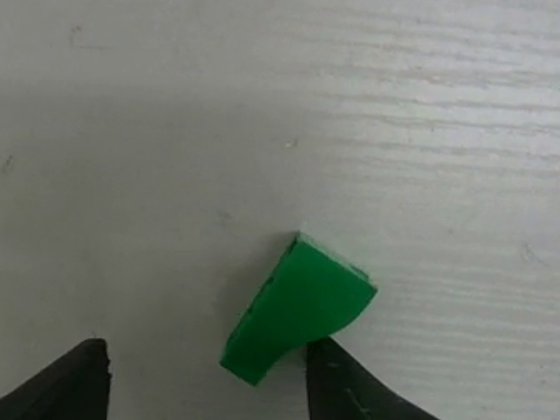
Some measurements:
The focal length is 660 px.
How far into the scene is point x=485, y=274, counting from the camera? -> About 14.9 cm
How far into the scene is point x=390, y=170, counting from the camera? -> About 14.8 cm
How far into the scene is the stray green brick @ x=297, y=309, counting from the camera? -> About 14.4 cm
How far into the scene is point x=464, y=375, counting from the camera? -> About 15.1 cm
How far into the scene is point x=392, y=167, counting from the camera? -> About 14.7 cm
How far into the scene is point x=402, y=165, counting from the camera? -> About 14.7 cm
